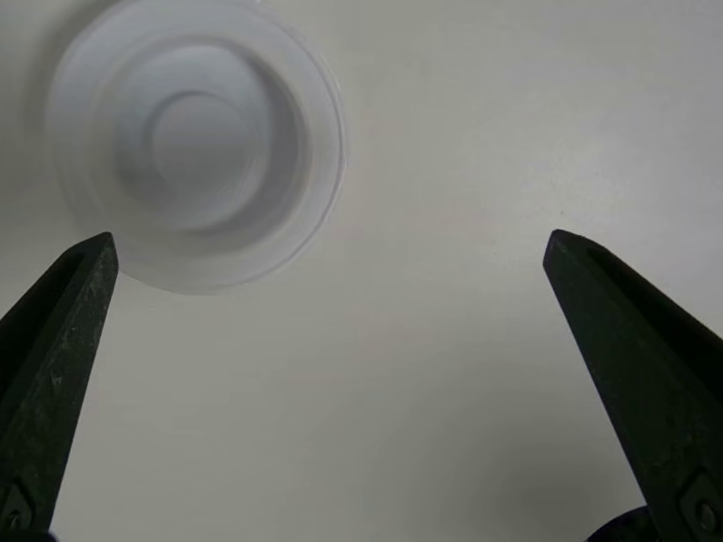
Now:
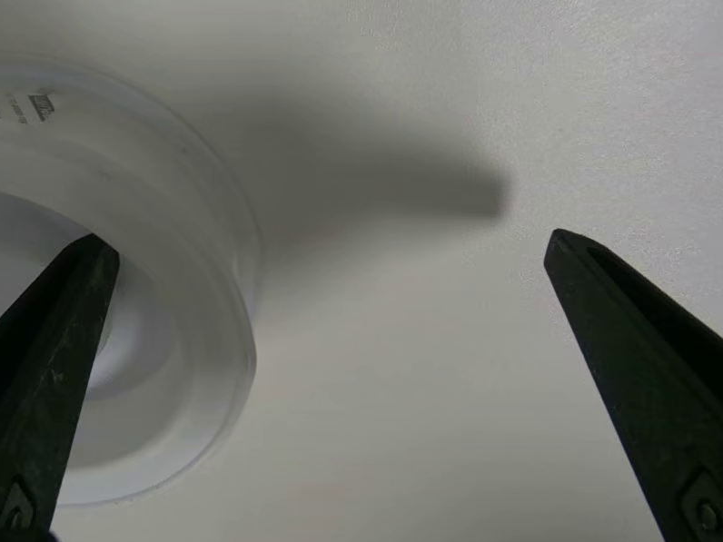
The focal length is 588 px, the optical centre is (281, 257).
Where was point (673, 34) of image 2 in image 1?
[580, 27]
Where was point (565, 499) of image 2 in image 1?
[546, 388]
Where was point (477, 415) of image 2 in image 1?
[479, 298]
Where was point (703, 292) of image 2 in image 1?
[620, 201]
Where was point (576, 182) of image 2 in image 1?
[535, 114]
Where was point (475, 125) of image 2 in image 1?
[476, 73]
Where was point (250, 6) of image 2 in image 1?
out of view
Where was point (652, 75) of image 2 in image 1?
[571, 50]
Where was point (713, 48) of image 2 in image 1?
[602, 37]
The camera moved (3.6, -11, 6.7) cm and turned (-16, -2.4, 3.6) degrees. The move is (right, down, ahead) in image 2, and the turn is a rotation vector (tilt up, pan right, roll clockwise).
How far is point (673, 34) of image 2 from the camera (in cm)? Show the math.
Same point in image 1: (580, 27)
Lens distortion: small
With the camera's turn undone = (580, 27) rotated by (16, 2.4, -3.6) degrees = (646, -226)
Shift in y = -226 - 34 = -260 px
Pixels from centre = -226 - 257 = -483 px
Depth = (focal length × move down - pixels from centre × move ahead) / shift = (588 × (-11) - (-483) × 6.7) / (-260) = (-6468 - (-3236.1)) / (-260) = -3231.9 / (-260) = 12.4 cm
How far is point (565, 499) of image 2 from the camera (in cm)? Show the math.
Same point in image 1: (546, 388)
Lens distortion: small
With the camera's turn undone = (546, 388) rotated by (16, 2.4, -3.6) degrees = (574, 205)
Shift in y = 205 - 499 = -294 px
Pixels from centre = 205 - 257 = -52 px
Depth = (focal length × move down - pixels from centre × move ahead) / shift = (588 × (-11) - (-52) × 6.7) / (-294) = (-6468 - (-348.4)) / (-294) = -6119.6 / (-294) = 20.8 cm
